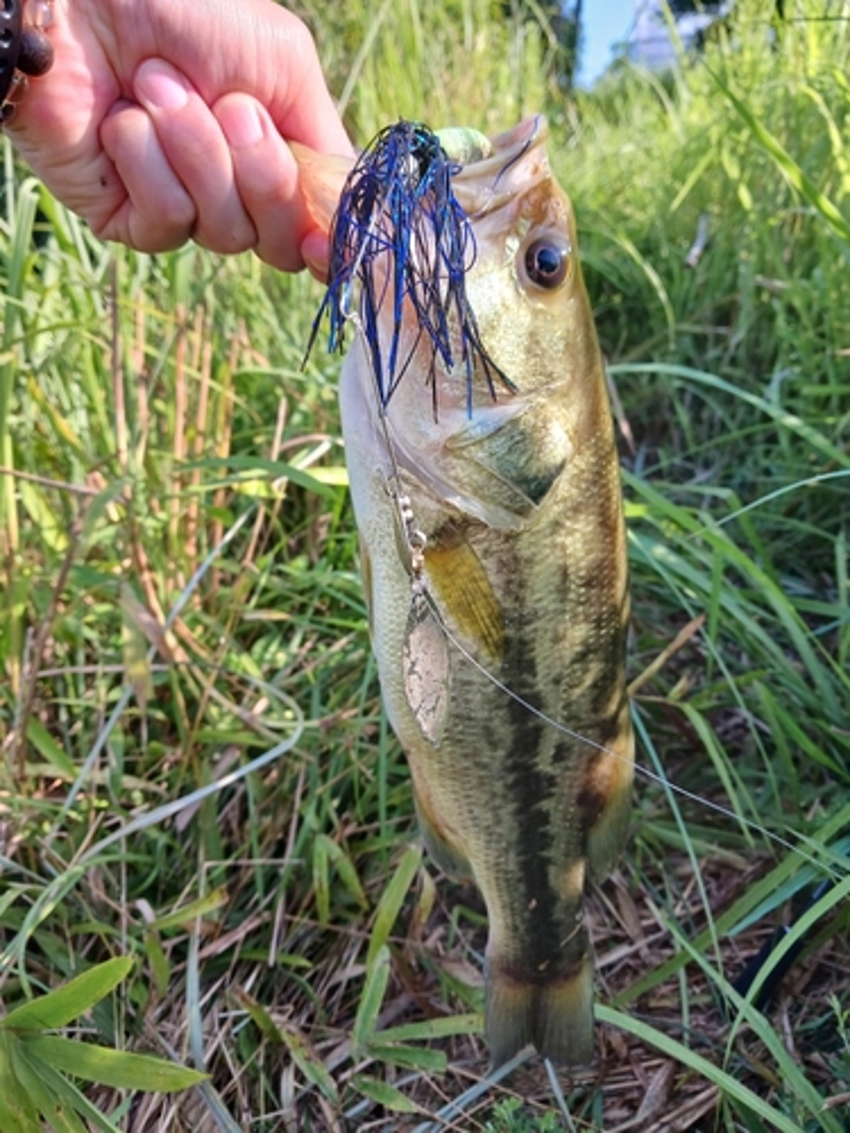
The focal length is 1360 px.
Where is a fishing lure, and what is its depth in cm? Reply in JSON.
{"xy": [406, 261], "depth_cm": 41.5}
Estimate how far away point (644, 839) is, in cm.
59.5
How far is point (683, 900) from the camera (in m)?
0.581
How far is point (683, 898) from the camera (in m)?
0.582
